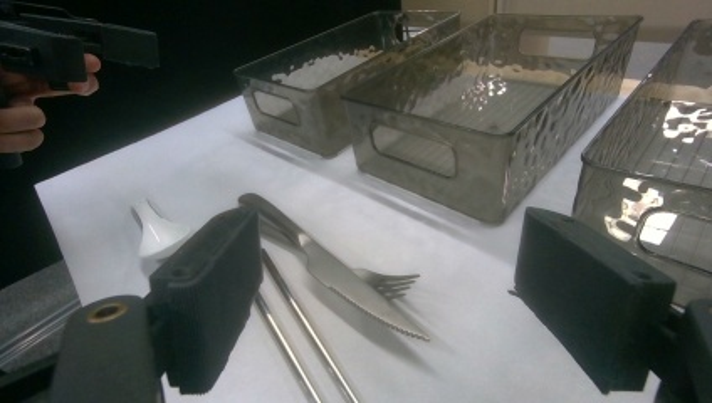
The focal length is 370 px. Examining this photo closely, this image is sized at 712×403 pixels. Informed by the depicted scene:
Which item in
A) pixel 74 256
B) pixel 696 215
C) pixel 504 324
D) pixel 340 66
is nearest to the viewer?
pixel 696 215

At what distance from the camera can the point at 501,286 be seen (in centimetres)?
22.7

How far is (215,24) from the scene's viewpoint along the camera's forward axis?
100.3cm

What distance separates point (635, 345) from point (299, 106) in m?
0.335

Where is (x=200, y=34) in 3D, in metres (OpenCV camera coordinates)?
(-0.425, -0.464, 0.999)

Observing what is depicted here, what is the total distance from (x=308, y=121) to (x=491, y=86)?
0.241 m

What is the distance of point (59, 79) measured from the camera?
197 millimetres

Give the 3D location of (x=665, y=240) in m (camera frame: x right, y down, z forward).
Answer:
(0.155, 0.019, 0.180)

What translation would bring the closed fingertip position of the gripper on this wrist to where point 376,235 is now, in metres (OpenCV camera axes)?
(0.008, 0.017, 0.169)

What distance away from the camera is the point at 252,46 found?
107.4 centimetres

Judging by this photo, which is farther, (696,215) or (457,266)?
(457,266)

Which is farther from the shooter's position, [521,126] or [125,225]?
[125,225]

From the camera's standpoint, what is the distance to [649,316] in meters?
0.062

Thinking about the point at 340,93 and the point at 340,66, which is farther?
the point at 340,66

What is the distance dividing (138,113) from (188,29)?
1.003 ft

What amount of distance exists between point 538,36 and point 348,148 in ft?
0.834

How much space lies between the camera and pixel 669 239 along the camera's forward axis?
17.8 cm

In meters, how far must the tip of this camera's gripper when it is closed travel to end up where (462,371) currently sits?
0.122

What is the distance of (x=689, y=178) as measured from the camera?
27.3 cm

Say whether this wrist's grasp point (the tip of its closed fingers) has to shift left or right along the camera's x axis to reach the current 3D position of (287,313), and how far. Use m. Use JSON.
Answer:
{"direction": "left", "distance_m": 0.053}

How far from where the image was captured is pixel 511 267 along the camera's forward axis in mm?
237

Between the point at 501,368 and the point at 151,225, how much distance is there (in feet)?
0.973

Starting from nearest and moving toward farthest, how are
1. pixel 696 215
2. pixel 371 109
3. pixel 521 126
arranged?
pixel 696 215 → pixel 521 126 → pixel 371 109

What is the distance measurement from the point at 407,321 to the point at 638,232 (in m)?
0.128

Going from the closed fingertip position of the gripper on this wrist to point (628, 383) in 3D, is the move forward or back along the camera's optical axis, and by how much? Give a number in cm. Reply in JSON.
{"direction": "back", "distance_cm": 4.7}

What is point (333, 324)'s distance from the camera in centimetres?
22.5

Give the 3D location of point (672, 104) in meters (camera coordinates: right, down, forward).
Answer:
(0.307, -0.095, 0.350)
